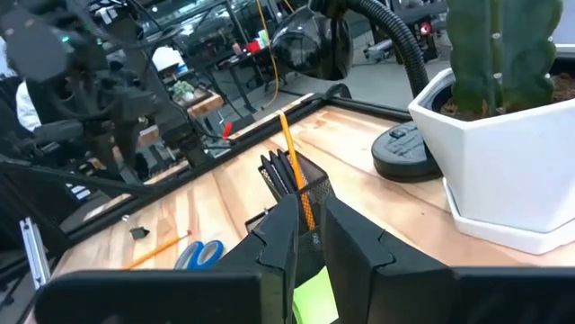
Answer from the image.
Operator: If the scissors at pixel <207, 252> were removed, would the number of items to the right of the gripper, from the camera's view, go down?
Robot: no
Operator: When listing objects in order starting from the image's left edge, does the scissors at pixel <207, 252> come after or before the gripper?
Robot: before
